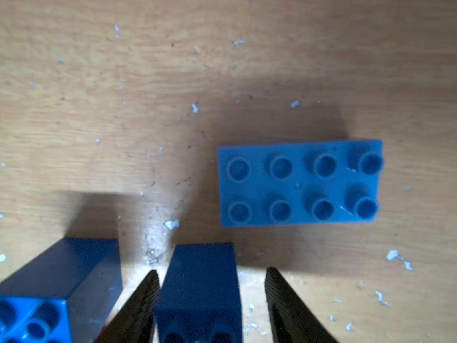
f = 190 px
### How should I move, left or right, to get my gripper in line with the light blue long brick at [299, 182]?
right

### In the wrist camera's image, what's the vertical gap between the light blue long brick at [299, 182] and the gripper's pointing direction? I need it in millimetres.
up 49 millimeters

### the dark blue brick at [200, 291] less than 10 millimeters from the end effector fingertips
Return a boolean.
false

